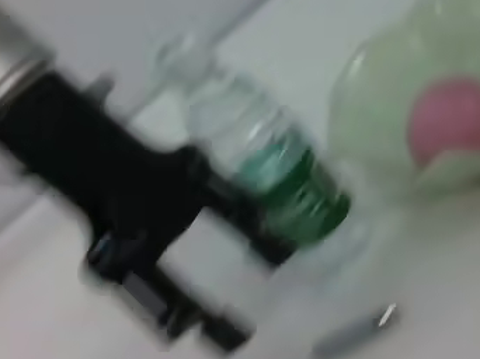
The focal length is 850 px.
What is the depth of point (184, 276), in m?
0.63
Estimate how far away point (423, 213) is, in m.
0.54
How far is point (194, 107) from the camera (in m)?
0.49
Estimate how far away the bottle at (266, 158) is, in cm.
52.1
